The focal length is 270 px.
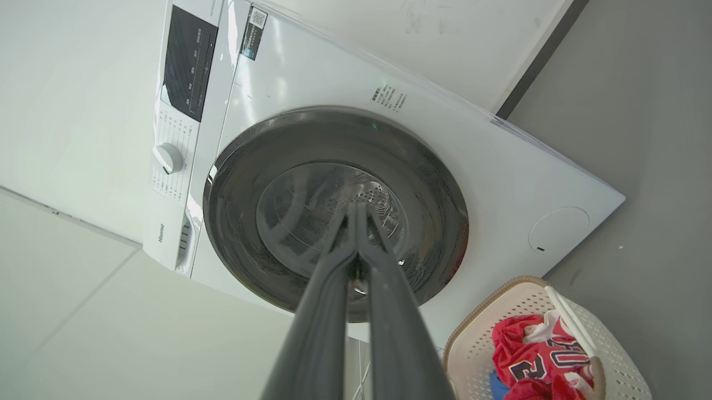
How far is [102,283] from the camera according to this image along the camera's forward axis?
112.0 cm

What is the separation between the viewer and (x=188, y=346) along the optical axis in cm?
107.8

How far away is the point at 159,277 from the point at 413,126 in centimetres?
138.3

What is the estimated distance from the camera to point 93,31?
92.2cm

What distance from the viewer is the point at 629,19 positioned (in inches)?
24.80

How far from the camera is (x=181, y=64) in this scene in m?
0.421

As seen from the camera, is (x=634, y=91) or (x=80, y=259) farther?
(x=80, y=259)

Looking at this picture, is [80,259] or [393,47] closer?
[393,47]

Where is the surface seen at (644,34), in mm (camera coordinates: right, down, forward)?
(670, -373, 579)

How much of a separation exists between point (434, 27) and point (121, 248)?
1.655 meters

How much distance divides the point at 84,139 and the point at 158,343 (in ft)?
3.011

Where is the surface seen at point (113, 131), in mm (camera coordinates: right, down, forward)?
(-1000, -272, 1117)

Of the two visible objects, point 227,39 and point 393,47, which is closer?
point 227,39

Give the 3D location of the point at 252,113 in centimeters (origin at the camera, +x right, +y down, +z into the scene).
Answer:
(-16.1, -13.4, 44.0)

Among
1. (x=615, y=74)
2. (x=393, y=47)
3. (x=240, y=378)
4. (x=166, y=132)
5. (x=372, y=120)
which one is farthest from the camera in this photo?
(x=240, y=378)

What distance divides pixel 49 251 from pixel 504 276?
1734mm

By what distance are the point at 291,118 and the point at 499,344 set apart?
586mm

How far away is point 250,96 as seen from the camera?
42.6 centimetres

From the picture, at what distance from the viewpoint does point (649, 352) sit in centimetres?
38.1

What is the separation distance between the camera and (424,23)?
866mm

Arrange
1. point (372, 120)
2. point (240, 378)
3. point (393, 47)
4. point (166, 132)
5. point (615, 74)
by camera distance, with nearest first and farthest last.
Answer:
point (372, 120), point (166, 132), point (615, 74), point (393, 47), point (240, 378)

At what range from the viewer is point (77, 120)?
1094 millimetres

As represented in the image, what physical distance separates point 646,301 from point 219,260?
796 mm
